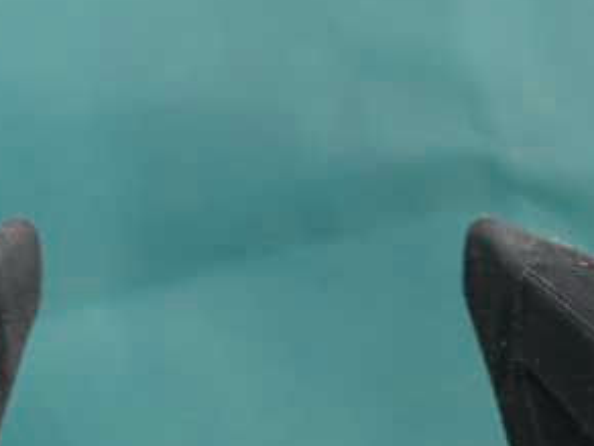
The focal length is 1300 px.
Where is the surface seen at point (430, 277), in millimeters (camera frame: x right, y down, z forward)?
(28, 11, 274)

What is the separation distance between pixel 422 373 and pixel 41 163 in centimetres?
9.4

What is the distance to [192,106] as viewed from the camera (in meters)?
0.284

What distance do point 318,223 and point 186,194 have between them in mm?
29

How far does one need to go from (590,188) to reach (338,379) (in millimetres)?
67

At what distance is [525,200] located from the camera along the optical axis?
0.908 ft

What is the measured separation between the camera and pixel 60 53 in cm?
28.8

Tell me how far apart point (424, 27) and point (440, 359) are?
73 mm

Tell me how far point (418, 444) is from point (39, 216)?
94mm

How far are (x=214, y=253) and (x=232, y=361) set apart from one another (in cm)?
2.3

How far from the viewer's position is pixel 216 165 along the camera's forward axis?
0.281 meters

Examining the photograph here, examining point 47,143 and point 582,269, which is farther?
point 47,143

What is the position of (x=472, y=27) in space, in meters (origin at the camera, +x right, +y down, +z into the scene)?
(0.038, -0.043, 0.286)

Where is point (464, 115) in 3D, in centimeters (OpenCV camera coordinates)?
(3.6, -2.3, 28.2)

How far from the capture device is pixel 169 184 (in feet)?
0.921

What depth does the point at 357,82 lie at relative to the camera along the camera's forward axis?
28.4cm

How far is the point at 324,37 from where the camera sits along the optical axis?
0.941 ft

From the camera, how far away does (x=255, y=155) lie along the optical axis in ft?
0.923

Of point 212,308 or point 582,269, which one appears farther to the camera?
point 212,308

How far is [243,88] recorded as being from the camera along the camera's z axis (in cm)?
28.5

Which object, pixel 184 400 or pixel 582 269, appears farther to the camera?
pixel 184 400
